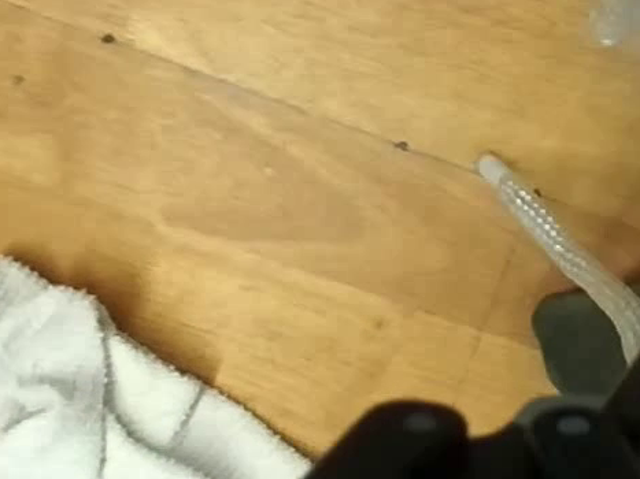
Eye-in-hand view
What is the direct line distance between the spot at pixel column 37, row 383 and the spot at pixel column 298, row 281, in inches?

~4.9 inches.

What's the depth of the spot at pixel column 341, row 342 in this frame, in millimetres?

~518 millimetres.

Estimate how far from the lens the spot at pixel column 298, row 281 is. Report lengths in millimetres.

~513 millimetres.

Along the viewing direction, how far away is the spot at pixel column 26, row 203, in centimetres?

~52.5 centimetres.

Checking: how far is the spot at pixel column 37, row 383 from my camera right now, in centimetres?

~47.9 centimetres.

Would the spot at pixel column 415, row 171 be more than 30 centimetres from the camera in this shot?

Yes.

